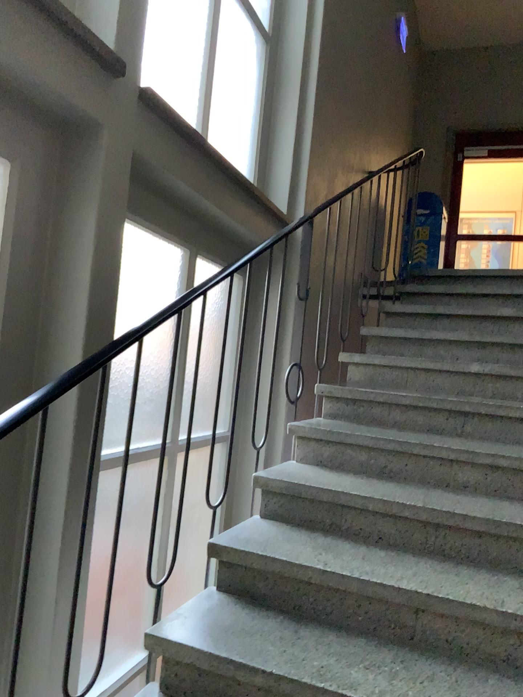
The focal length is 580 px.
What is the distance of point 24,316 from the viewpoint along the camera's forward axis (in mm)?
1569

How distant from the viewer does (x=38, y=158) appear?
62.8 inches

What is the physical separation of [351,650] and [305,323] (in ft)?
4.82

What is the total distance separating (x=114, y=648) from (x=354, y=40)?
13.7 feet

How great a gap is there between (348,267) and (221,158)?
1.09m

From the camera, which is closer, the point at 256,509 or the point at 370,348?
the point at 256,509

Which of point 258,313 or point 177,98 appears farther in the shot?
point 177,98

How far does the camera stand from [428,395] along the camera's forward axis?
2676mm

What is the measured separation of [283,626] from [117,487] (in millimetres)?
615

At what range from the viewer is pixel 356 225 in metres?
3.21

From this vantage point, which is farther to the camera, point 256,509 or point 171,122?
point 256,509

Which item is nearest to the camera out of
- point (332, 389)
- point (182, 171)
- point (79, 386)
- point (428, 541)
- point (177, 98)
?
point (79, 386)

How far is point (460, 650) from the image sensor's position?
1550 mm

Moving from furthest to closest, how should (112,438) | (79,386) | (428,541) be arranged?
(428,541), (112,438), (79,386)

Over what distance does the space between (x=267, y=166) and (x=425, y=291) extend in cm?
131

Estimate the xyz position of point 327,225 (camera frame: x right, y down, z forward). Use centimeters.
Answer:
(32, -55, 277)

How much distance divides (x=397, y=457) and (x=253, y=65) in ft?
7.09

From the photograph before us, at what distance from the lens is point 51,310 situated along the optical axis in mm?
1623

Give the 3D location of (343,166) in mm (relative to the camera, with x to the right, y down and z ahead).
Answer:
(605, -1278, 4258)

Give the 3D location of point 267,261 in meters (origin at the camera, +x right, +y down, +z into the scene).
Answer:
(0.02, -0.29, 2.16)

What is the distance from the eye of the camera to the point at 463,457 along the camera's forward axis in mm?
2229

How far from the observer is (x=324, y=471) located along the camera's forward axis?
2.24 m

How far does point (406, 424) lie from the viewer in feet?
8.30
